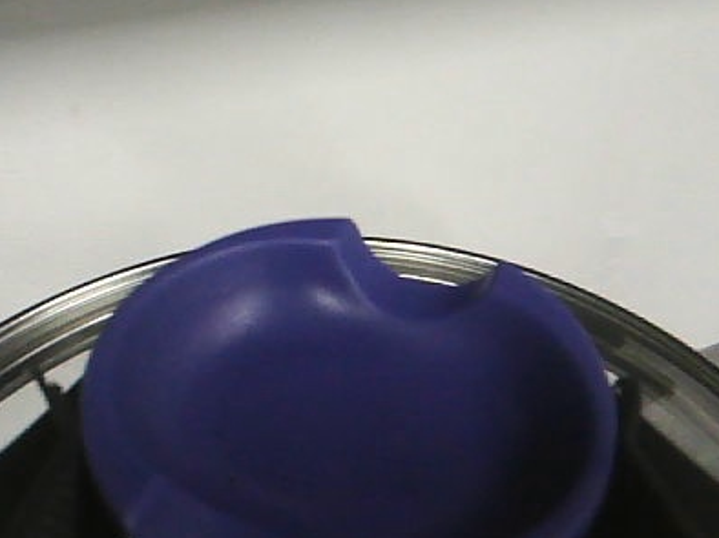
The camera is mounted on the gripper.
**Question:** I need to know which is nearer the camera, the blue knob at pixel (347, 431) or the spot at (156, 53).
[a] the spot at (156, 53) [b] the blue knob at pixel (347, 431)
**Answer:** [b]

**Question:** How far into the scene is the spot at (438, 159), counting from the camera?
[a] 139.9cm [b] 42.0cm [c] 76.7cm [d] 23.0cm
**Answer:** [b]

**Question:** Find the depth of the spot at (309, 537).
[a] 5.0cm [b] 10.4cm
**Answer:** [b]

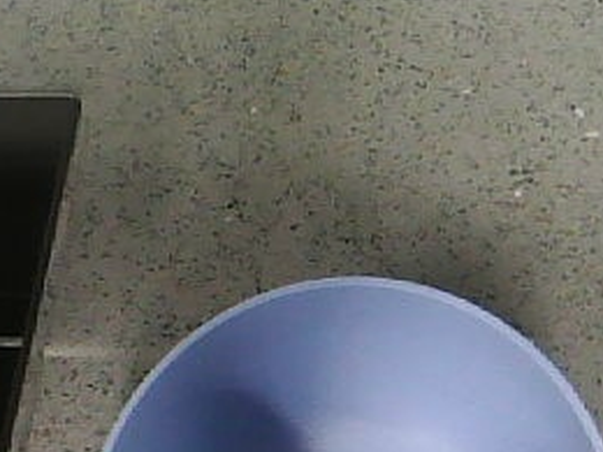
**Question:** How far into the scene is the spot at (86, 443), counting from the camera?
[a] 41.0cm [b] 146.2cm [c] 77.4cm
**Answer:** [a]

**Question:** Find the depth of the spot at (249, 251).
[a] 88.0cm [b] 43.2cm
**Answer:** [b]

